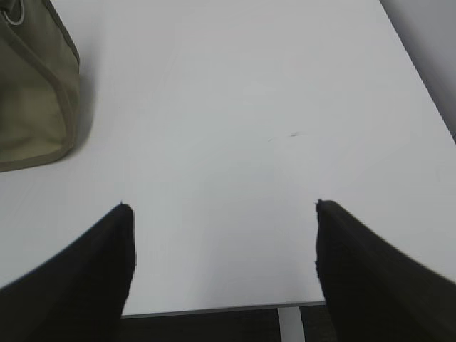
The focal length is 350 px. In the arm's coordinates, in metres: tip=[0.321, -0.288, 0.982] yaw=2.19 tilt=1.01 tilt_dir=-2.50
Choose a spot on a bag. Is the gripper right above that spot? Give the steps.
Bag: at (38, 53)
Going straight down, the gripper lands at: (233, 323)
Gap right in the image ≈ -0.185 m
Gap up in the image ≈ 0.237 m
Image right, in the arm's axes = (cos(yaw), sin(yaw)) = (cos(2.19), sin(2.19)) = (-0.580, 0.814)
Image up, in the arm's axes = (-sin(yaw), cos(yaw)) = (-0.814, -0.580)
Move = gap right × image right + gap up × image up = -0.185 × (-0.580, 0.814) + 0.237 × (-0.814, -0.580) = (-0.086, -0.288) m
New position = tip + move = (0.321, -0.288) + (-0.086, -0.288) = (0.235, -0.576) m
Length of the move = √((-0.086)² + (-0.288)²) = 0.301 m
Lined up (within 0.02 m)? 0.301 ≥ 0.02, so no
